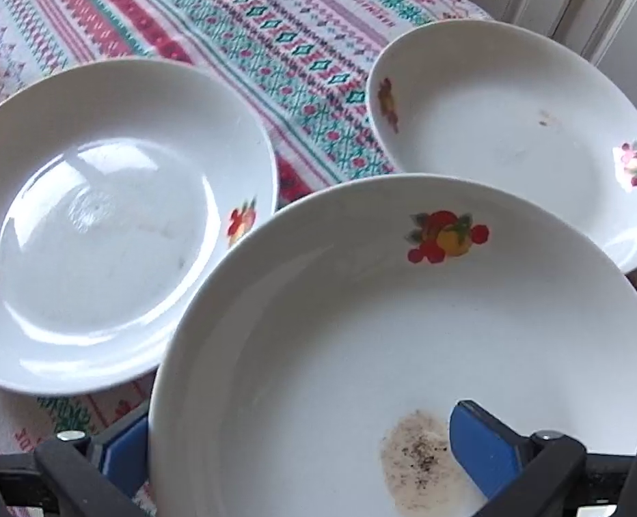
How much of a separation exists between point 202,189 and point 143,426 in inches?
5.95

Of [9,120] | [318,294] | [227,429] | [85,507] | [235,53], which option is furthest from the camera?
[235,53]

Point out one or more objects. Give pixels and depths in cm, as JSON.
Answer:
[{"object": "brown stain", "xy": [418, 470], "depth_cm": 15.2}]

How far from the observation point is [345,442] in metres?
0.15

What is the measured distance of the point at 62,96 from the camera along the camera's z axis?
0.25 m

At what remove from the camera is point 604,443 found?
0.487ft

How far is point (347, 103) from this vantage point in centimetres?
28.9

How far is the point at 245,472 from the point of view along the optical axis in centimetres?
14.3

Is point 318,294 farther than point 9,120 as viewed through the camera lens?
No

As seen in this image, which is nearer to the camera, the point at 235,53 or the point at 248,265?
the point at 248,265

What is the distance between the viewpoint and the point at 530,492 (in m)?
0.07

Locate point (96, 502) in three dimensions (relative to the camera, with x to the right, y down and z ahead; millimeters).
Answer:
(-36, 39, 70)

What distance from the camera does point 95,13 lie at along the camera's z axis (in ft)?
1.05

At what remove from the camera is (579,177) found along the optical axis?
275 millimetres

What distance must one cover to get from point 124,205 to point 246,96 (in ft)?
0.32

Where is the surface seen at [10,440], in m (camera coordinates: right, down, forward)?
(-0.139, 0.080, 0.189)

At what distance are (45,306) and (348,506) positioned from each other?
16.7 centimetres

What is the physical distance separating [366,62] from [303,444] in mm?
242
